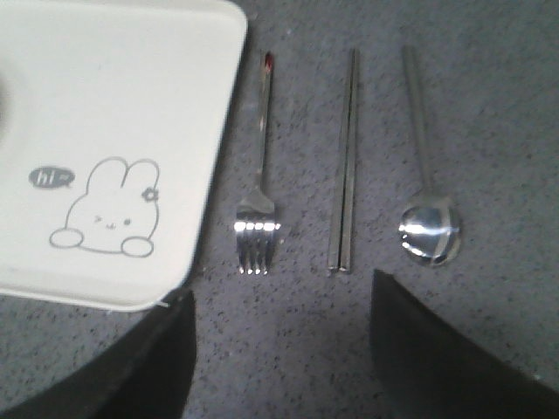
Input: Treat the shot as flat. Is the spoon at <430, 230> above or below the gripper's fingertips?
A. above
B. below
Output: A
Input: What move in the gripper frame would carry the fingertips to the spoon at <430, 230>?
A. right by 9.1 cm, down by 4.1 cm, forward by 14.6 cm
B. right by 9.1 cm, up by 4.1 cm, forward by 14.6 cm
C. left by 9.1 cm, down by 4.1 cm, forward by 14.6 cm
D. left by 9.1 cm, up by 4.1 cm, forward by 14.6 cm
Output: A
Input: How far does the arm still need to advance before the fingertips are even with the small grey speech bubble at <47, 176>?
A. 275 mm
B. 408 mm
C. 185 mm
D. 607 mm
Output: C
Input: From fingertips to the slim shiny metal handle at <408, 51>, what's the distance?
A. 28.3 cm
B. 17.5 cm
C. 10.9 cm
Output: A
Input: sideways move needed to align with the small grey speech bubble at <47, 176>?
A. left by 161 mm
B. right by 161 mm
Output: A
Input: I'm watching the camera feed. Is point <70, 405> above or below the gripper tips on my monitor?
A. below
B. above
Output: A
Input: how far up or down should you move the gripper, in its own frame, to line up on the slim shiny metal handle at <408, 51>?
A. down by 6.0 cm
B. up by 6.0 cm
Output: B
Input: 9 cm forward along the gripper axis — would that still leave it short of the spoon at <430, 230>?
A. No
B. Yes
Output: B
